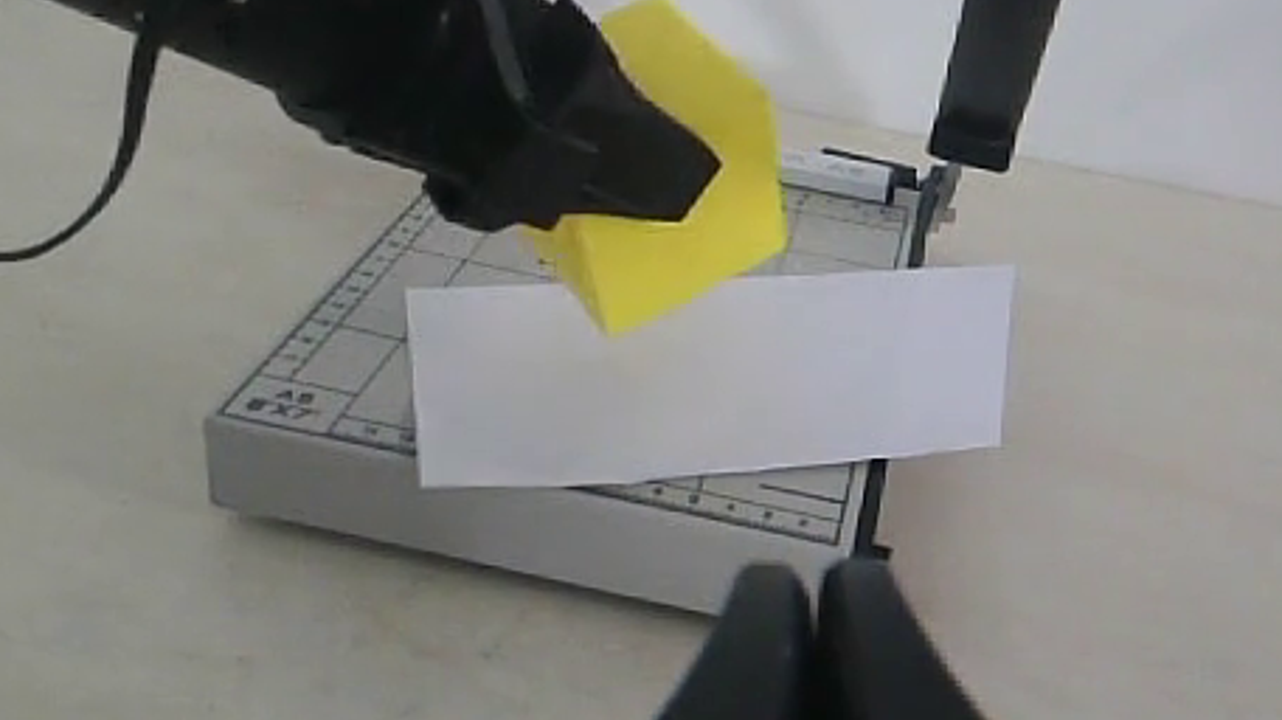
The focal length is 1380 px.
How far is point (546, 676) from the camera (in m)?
0.36
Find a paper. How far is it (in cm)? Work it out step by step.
Pixel: (805, 369)
Endpoints: (414, 390), (1004, 368)
Size in pixels = √((1004 - 414)² + (390 - 368)²) = 590 px
True size ≈ 17.9 cm
Distance = focal length × true size / size in pixels = 1380 × 17.9 / 590 = 41.9 cm
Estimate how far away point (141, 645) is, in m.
0.35
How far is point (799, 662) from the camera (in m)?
0.10
